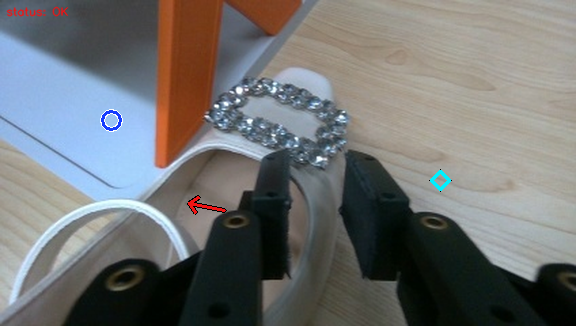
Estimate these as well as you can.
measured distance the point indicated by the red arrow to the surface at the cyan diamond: 12.3 cm
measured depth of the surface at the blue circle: 17.5 cm
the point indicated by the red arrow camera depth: 13.2 cm
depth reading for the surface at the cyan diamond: 14.8 cm
